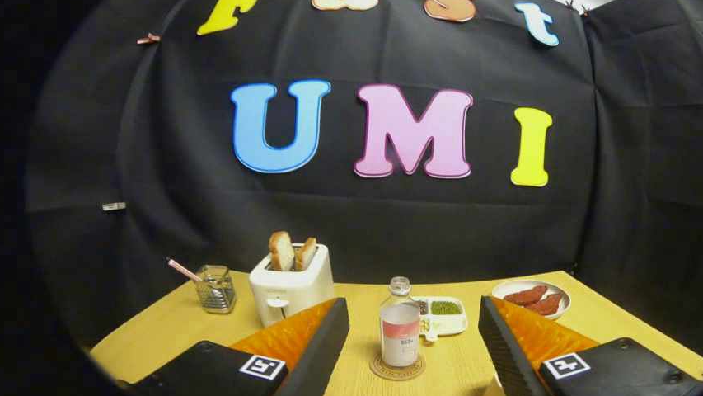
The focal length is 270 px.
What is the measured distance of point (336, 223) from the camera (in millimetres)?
775

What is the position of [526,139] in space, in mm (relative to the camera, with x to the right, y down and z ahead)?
(562, -227, 730)

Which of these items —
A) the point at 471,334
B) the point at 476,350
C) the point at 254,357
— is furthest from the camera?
the point at 471,334

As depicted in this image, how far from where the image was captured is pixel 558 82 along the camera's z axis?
0.701 meters

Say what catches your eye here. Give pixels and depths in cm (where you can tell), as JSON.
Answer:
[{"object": "clear glass bottle", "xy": [400, 331]}, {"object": "round cork coaster", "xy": [396, 368], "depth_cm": 34.8}, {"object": "white toaster", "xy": [291, 287], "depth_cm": 40.2}]

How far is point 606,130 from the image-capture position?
67.9cm

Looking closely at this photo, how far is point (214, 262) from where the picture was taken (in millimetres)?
802

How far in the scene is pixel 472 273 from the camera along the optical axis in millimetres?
784

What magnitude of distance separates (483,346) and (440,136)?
63.6 centimetres

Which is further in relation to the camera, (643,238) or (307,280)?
(643,238)

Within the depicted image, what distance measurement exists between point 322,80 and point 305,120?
0.147 meters

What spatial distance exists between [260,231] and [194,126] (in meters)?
0.449

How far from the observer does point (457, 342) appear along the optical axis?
1.321 ft

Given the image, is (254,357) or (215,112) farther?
(215,112)

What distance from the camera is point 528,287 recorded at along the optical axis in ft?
1.798

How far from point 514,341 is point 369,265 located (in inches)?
28.50

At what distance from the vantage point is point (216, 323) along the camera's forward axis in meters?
0.470

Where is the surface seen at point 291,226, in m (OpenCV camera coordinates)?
(-0.180, 0.094, 0.780)
